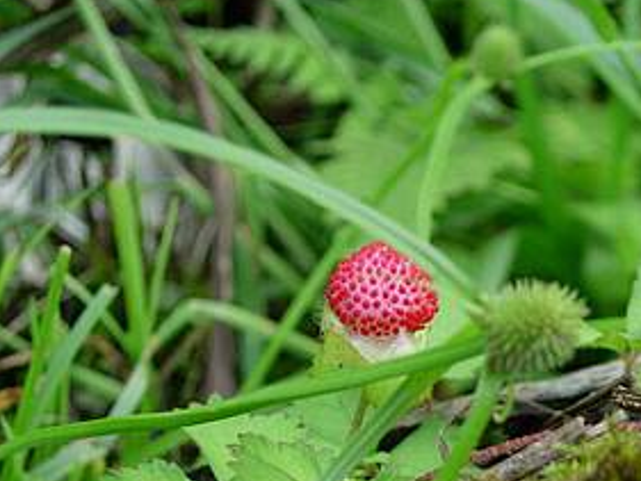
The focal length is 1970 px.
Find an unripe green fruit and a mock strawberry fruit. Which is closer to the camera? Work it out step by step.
Unripe green fruit: at (532, 327), depth ≈ 19.2 cm
Mock strawberry fruit: at (382, 295), depth ≈ 22.4 cm
Depths: 19.2 < 22.4
Answer: unripe green fruit
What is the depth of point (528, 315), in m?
0.19
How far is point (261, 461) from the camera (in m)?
0.21
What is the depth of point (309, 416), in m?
0.24
